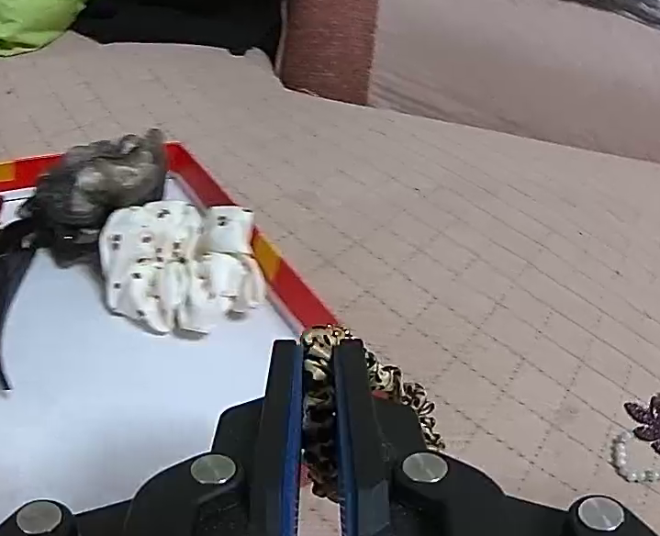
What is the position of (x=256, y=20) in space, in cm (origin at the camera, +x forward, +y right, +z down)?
(64.7, -9.1, -30.5)

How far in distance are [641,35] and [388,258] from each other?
578 mm

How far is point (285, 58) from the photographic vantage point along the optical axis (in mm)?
658

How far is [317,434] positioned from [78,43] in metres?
0.588

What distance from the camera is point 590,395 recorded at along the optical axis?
12.46 inches

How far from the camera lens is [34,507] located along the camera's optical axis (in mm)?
69

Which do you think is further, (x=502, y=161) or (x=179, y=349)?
(x=502, y=161)

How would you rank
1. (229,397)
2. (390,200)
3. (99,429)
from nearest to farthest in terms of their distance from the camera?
(99,429) → (229,397) → (390,200)

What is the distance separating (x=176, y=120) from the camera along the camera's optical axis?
0.480 meters

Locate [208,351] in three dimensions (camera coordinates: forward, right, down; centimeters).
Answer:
(27.6, -6.0, 4.2)

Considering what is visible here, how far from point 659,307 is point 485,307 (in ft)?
0.568

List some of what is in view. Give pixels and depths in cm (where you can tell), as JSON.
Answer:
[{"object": "grey scrunchie", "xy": [104, 185], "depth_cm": 27.7}, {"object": "leopard-print bracelet", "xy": [324, 415]}, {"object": "white scrunchie", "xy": [177, 268], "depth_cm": 27.6}]

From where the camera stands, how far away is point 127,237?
0.274 metres

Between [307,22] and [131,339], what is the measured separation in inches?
19.23

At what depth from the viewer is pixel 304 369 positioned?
0.120 metres

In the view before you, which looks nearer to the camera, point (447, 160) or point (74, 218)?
point (74, 218)

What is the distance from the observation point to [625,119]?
0.686 meters

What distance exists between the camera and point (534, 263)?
1.382ft
